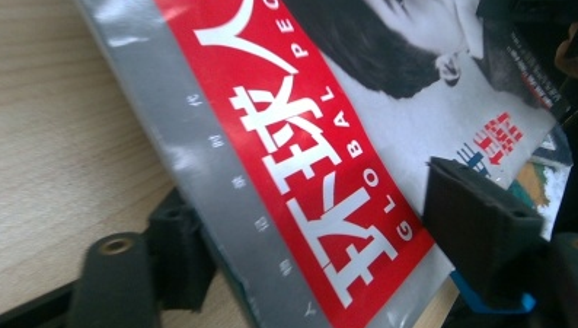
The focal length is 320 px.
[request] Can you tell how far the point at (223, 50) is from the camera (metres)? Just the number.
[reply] 0.088
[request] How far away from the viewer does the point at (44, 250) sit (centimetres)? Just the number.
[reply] 9.6
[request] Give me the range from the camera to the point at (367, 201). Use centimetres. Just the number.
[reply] 9.6
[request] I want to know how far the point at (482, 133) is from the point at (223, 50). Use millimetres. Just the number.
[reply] 135
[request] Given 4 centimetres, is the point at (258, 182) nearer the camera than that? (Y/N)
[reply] N
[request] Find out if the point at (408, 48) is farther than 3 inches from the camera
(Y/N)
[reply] Y
